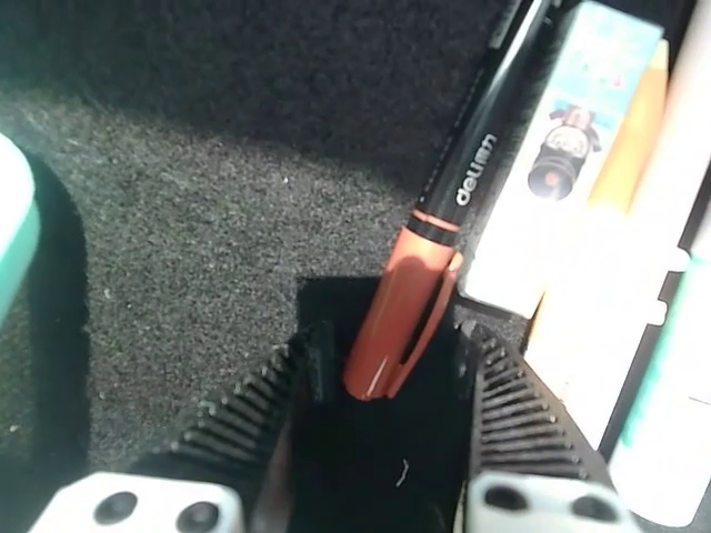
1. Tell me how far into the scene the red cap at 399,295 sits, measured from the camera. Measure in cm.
It's 12.2 centimeters away.
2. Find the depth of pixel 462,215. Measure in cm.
I'd say 11.8 centimeters.
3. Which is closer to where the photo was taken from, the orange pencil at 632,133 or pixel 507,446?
Pixel 507,446 is nearer the lens.
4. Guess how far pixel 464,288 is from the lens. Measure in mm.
Around 119 millimeters.
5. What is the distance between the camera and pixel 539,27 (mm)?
The depth is 110 millimeters.
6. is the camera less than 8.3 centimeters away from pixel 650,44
No.
